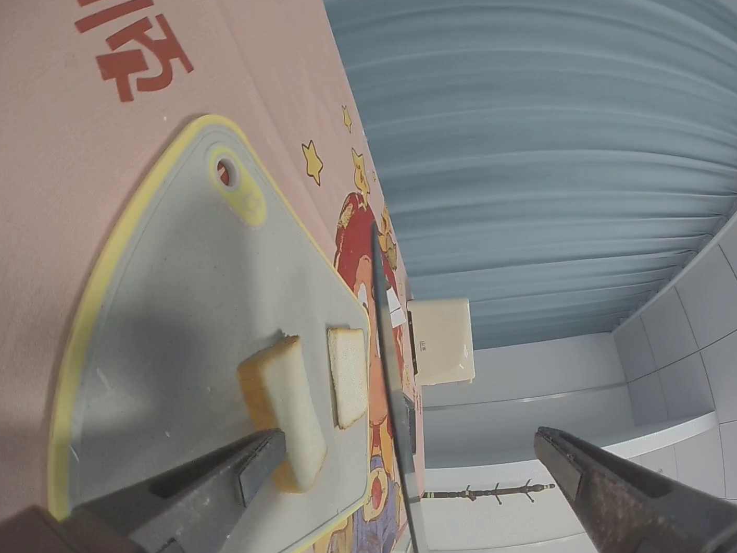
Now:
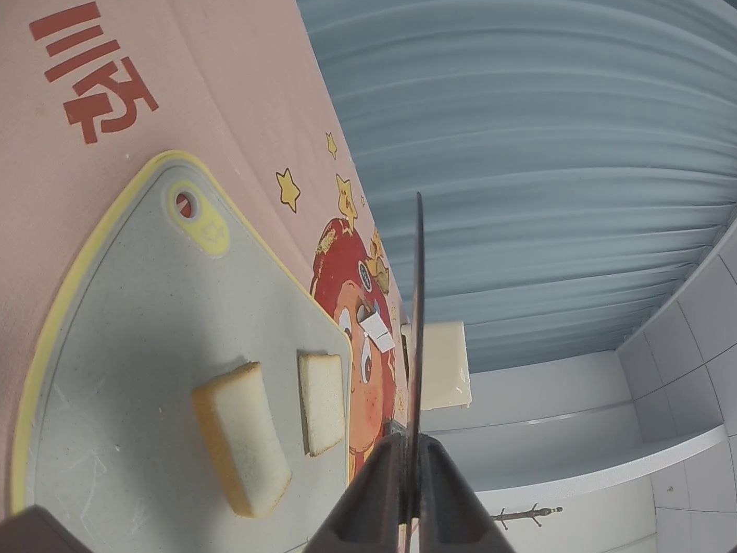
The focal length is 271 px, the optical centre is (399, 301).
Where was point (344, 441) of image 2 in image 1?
[366, 415]
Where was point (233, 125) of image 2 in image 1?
[264, 93]
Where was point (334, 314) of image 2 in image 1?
[354, 288]
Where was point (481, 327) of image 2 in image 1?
[481, 304]
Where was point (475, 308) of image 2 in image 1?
[475, 286]
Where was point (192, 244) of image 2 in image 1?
[233, 213]
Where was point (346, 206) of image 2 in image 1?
[360, 181]
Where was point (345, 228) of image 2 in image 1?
[360, 202]
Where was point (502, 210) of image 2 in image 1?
[506, 189]
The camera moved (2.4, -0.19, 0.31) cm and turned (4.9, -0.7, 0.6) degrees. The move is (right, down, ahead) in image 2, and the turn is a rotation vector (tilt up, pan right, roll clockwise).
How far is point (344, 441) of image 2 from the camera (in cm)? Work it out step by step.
Same point in image 1: (366, 415)
Lens distortion: too large to triangulate
Depth by eye ~ 24.5 cm
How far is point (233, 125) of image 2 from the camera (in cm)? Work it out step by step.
Same point in image 1: (264, 93)
Lens distortion: too large to triangulate
Depth by eye ~ 13.6 cm
